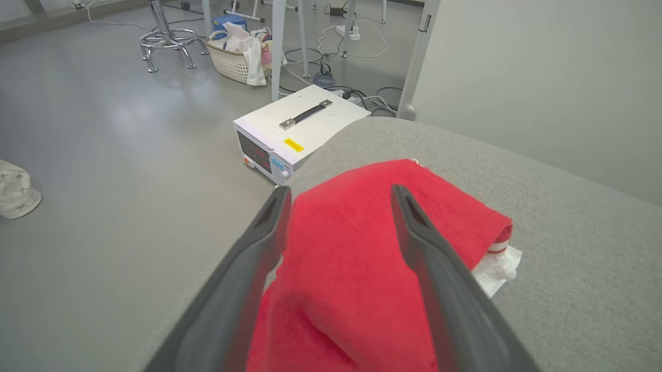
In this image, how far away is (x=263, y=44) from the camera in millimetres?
1125

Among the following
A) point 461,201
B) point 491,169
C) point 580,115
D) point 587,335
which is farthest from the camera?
point 580,115

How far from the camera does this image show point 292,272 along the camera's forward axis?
119 millimetres

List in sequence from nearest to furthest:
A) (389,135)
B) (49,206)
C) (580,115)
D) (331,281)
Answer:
1. (331,281)
2. (389,135)
3. (580,115)
4. (49,206)

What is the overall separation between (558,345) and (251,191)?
2.466ft

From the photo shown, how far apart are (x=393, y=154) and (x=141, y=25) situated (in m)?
2.403

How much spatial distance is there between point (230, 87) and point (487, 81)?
1.109 metres

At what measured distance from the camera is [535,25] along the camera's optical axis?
16.98 inches

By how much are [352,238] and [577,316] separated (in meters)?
0.231

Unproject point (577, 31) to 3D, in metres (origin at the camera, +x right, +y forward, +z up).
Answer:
(0.420, 0.403, 0.247)

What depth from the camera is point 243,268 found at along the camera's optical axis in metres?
0.071

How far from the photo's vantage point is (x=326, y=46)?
1625 mm

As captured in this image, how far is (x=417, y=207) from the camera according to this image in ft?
0.293

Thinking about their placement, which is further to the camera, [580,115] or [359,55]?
[359,55]

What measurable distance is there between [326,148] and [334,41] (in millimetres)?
1572

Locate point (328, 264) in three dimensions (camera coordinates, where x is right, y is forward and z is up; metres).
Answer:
(-0.001, 0.121, -0.042)

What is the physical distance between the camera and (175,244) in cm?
67.1

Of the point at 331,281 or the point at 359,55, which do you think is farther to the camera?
the point at 359,55

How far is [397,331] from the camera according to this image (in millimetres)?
114

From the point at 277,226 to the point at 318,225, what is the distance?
0.153ft

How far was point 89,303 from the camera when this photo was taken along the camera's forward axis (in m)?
0.559

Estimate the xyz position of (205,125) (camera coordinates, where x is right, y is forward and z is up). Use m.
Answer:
(-0.509, 1.019, 0.210)

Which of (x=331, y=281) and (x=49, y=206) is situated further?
(x=49, y=206)
